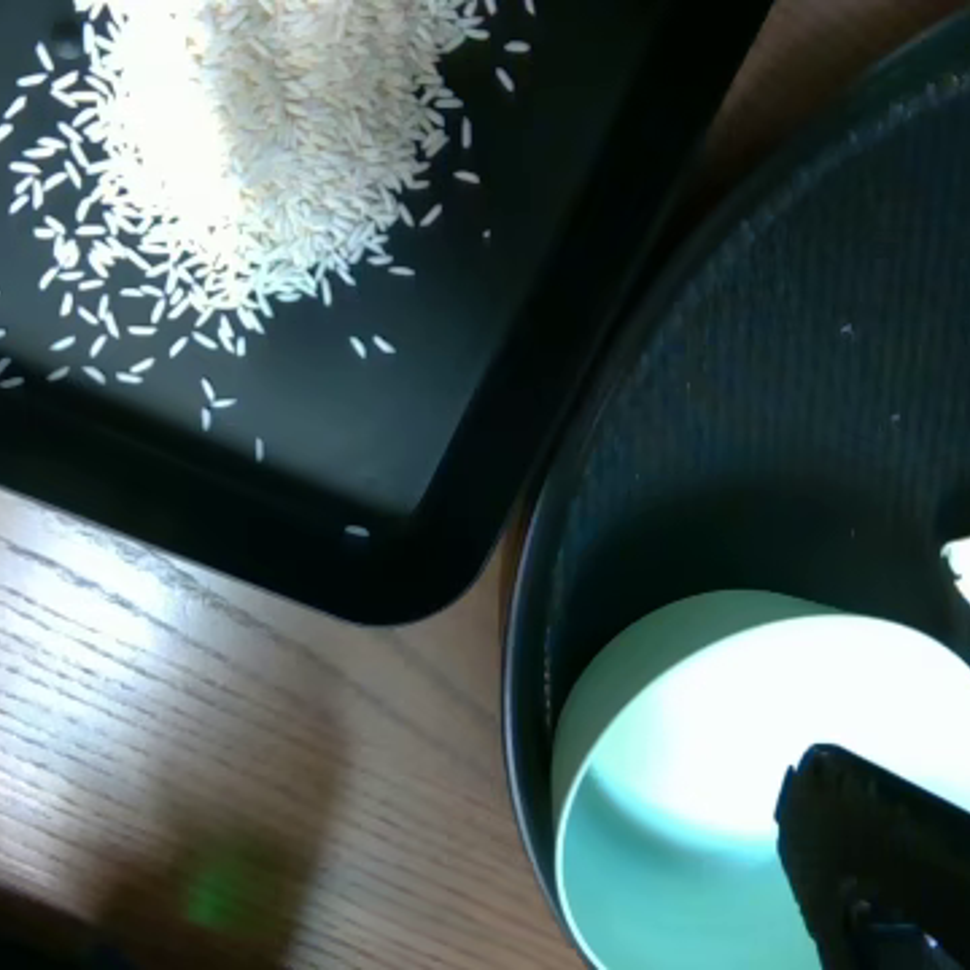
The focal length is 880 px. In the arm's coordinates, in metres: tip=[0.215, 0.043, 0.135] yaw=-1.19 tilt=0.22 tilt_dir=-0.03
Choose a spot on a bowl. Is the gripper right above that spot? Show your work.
Bowl: pixel (747, 674)
Where the gripper would land: (317, 473)
Gap right in the picture ~ 0.125 m
Gap up in the picture ~ -0.060 m
Picture right, in the arm's axes = (cos(yaw), sin(yaw)) = (cos(-1.19), sin(-1.19)) = (0.372, -0.928)
Picture up, in the arm's axes = (-sin(yaw), cos(yaw)) = (0.928, 0.372)
Move = gap right * picture right + gap up * picture up = 0.125 * (0.372, -0.928) + (-0.060) * (0.928, 0.372) = (-0.009, -0.138) m
New position = tip + move = (0.215, 0.043) + (-0.009, -0.138) = (0.206, -0.095) m
Length of the move = sqrt((-0.009)**2 + (-0.138)**2) = 0.138 m
Lined up (within 0.02 m)? 0.138 >= 0.02, so no
